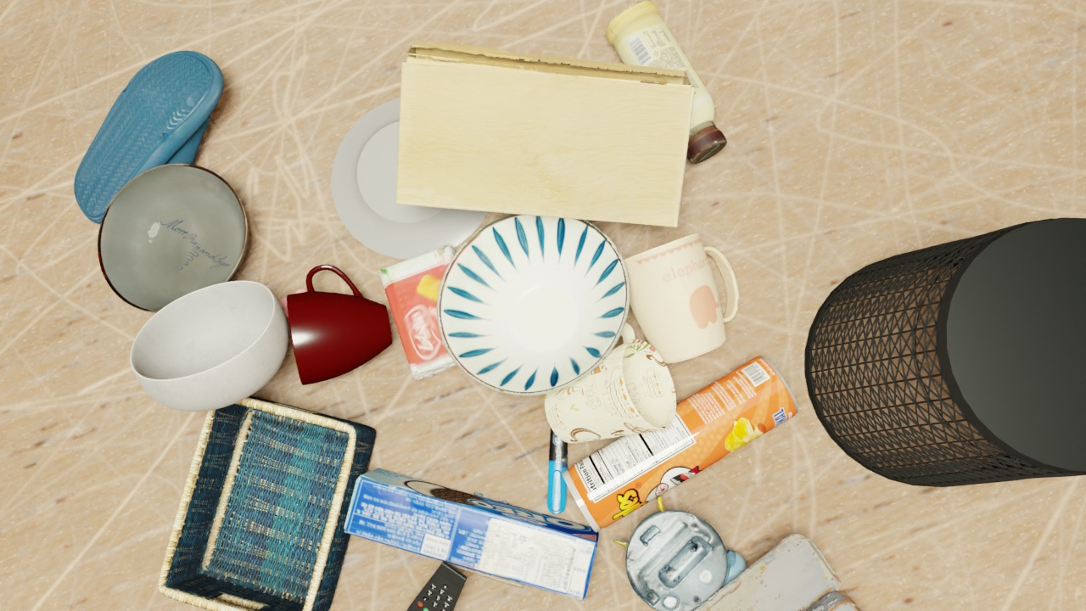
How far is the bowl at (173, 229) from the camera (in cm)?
77.8
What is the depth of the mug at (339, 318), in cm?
74.6
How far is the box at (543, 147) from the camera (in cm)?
68.9
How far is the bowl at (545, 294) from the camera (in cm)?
72.4
